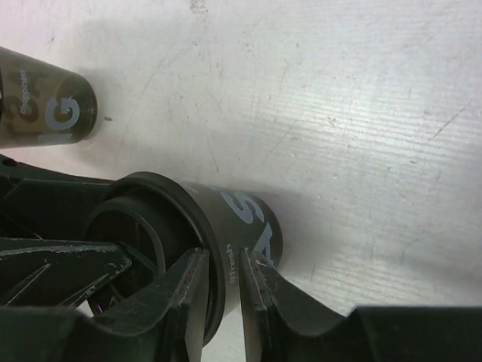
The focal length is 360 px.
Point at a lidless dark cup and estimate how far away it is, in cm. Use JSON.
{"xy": [34, 106], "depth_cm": 27.0}
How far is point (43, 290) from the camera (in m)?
0.168
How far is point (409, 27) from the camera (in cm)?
18.5
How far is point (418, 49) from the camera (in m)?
0.183
